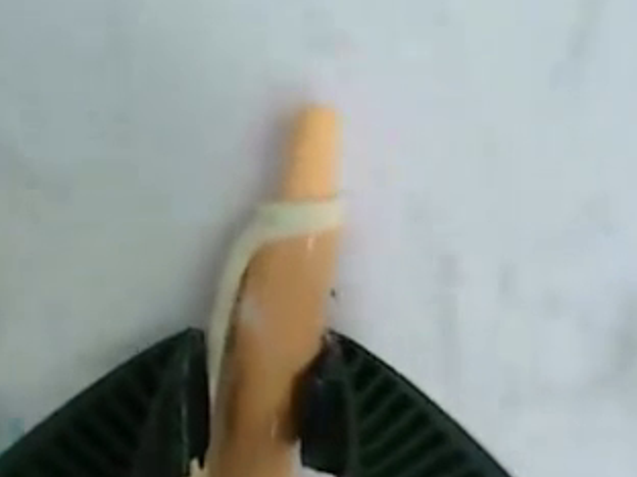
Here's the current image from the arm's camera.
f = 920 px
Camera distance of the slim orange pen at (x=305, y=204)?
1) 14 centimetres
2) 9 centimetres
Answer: 1
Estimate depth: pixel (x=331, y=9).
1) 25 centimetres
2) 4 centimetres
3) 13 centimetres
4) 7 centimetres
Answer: 3
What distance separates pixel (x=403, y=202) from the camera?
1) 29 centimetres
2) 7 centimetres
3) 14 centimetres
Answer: 3
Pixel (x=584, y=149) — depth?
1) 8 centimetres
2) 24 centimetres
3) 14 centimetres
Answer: 3
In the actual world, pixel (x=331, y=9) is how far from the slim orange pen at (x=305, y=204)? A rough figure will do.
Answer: 3 centimetres.
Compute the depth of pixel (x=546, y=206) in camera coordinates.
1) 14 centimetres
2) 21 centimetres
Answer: 1
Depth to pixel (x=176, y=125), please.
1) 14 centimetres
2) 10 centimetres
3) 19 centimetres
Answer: 1
